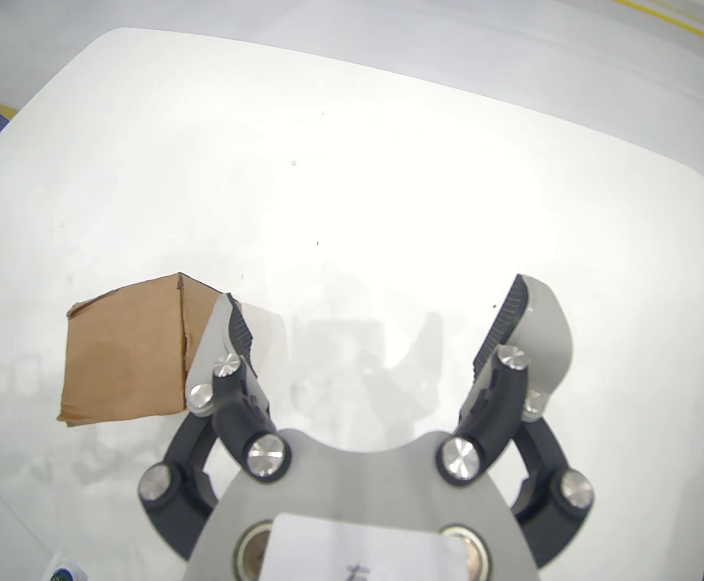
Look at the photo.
1. At which pixel can you see a carton, and how far away, in cm?
(124, 351), 14.4 cm
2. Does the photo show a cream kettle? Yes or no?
No
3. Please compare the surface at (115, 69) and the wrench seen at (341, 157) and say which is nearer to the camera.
No wrench in view, so I can't say.
